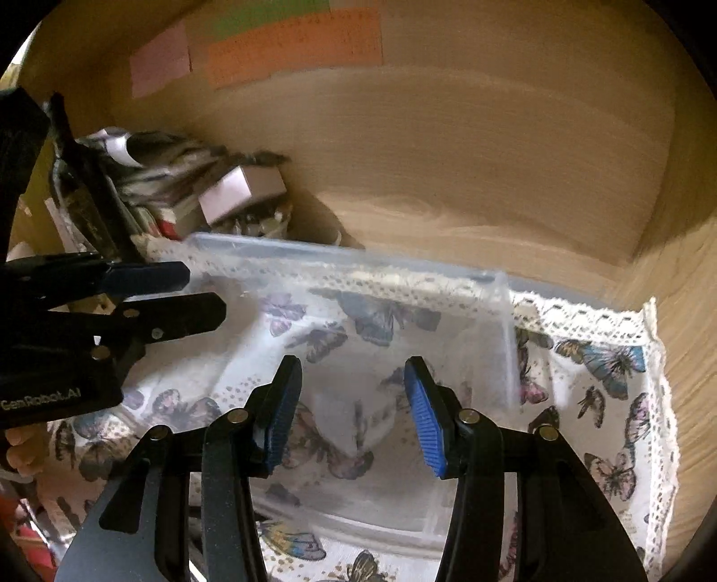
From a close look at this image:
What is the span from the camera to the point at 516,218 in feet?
0.796

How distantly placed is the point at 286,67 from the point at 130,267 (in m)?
0.238

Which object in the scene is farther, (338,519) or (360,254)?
(360,254)

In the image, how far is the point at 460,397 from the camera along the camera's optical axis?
0.583 feet

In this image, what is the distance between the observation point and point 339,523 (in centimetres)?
12.3

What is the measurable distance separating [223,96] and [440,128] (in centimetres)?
24.7

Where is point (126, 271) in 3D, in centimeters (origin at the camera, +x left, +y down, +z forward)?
(12.5, -1.4, 11.5)

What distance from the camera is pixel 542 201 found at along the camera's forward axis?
0.218 meters

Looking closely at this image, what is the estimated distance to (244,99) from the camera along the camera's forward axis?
235mm

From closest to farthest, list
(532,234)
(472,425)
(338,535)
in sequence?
(472,425)
(338,535)
(532,234)

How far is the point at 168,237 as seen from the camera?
262mm

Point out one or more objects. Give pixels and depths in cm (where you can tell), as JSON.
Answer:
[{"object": "wooden shelf", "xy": [448, 170], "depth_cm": 23.7}, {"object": "orange note", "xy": [295, 46]}, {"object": "green note", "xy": [268, 16]}, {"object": "butterfly-print cloth", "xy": [604, 371]}, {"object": "white adapter", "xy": [353, 421], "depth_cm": 17.2}, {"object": "pink note", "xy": [159, 58]}]

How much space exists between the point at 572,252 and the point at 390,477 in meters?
0.293

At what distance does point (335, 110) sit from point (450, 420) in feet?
0.895

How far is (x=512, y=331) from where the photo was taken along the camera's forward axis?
129 millimetres

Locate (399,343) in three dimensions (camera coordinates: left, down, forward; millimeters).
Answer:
(-38, 37, 215)

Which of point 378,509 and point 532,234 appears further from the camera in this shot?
point 532,234

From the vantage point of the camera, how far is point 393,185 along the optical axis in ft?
0.880
